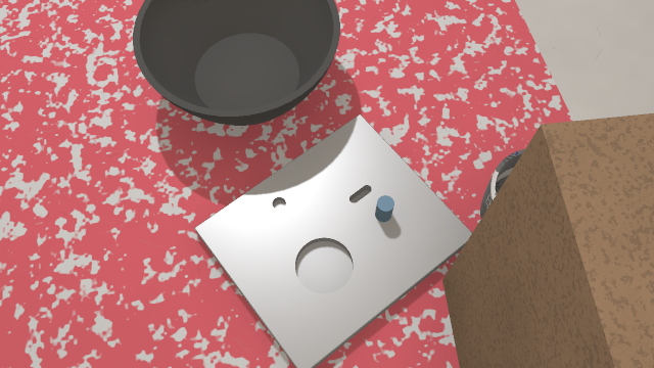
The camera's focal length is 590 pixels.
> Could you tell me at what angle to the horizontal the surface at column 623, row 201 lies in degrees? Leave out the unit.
0
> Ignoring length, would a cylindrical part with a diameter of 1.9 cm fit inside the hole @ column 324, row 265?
yes
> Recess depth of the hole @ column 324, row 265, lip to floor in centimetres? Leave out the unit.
0.6
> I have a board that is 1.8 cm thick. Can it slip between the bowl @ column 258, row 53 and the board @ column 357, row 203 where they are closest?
yes
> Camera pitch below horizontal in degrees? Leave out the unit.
65
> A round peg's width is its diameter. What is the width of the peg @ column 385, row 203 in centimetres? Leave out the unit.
1.0
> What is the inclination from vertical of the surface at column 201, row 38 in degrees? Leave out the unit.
31
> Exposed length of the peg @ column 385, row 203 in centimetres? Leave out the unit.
1.7
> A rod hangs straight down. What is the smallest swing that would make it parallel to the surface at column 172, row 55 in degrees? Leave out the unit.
28
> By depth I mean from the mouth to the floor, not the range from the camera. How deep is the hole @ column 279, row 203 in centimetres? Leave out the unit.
0.5
